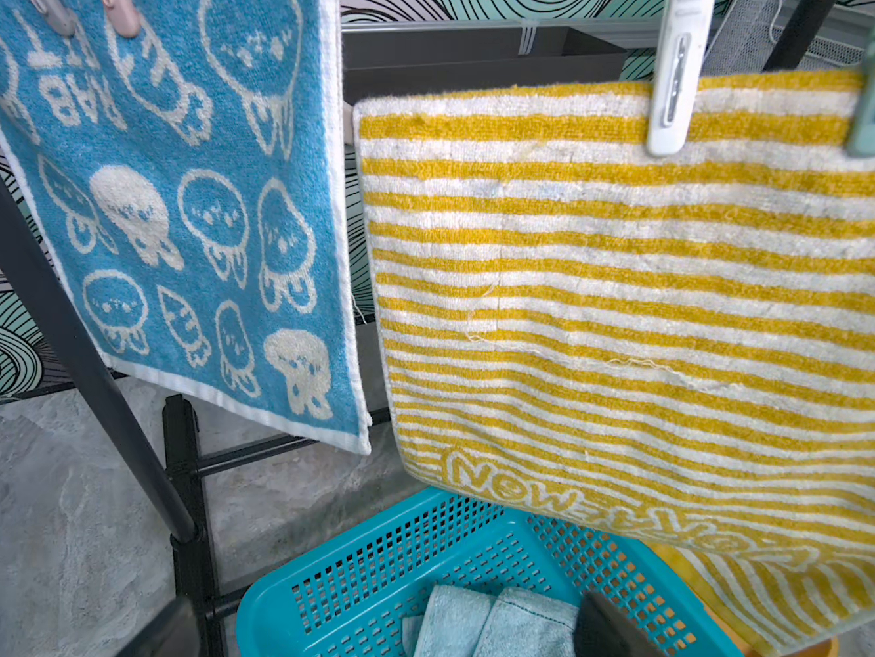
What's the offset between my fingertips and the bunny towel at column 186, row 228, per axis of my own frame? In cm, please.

left by 11.8, up by 3.4, forward by 20.3

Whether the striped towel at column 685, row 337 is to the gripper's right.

Yes

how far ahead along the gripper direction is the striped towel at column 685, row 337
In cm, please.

12.1

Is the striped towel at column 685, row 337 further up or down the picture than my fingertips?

Up

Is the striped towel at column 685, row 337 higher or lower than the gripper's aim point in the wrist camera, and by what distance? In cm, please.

up by 0.5

